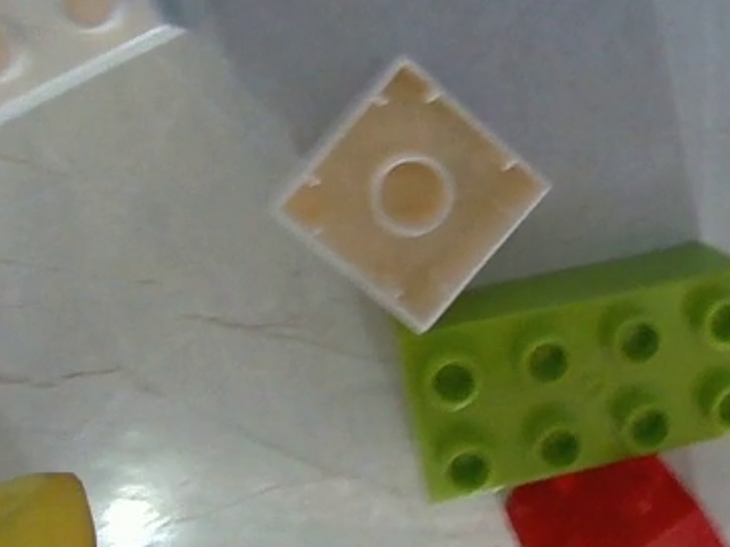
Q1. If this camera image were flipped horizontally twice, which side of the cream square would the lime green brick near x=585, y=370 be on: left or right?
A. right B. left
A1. A

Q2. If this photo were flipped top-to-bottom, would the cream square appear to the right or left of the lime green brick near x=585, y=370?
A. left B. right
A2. A

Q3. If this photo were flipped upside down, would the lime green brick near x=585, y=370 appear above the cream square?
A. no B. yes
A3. B

